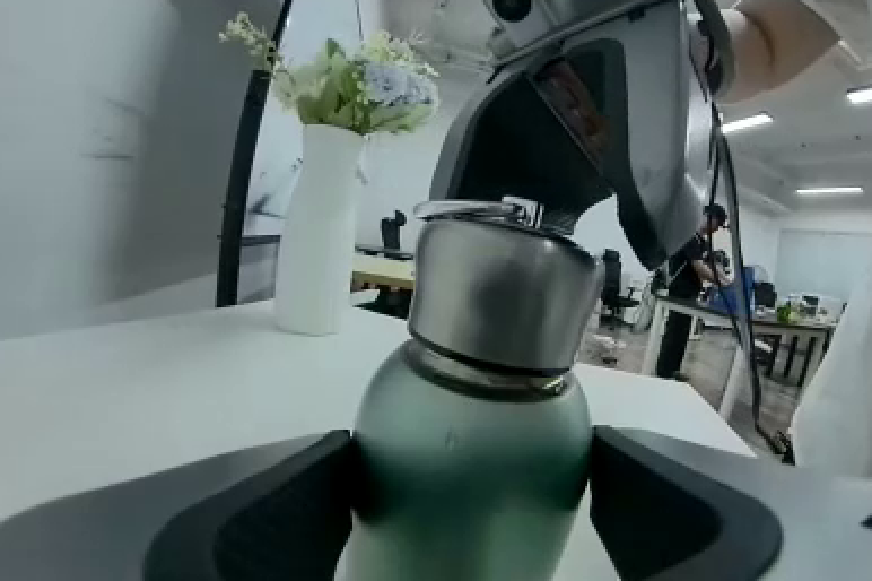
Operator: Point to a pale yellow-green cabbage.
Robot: Not found
